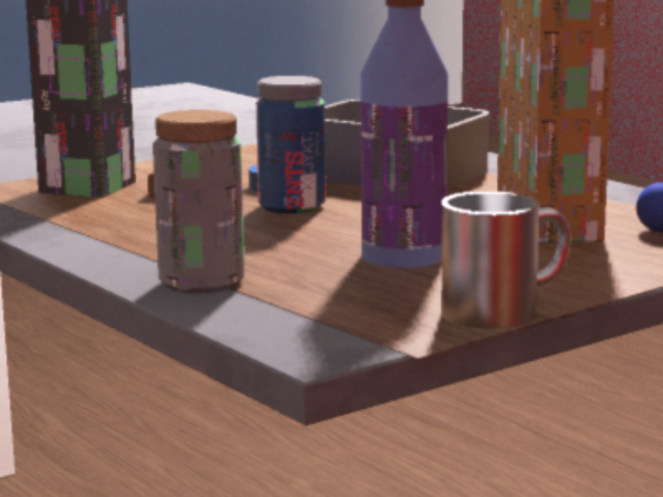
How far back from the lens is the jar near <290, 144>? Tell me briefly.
The jar near <290, 144> sits 4.4ft from the camera.
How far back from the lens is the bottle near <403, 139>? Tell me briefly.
The bottle near <403, 139> sits 3.8ft from the camera.
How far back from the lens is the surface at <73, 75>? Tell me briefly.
The surface at <73, 75> sits 4.6ft from the camera.
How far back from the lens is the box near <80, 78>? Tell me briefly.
The box near <80, 78> sits 4.6ft from the camera.
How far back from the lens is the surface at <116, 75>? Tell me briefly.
The surface at <116, 75> sits 4.7ft from the camera.
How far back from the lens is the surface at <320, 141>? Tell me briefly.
The surface at <320, 141> sits 4.4ft from the camera.
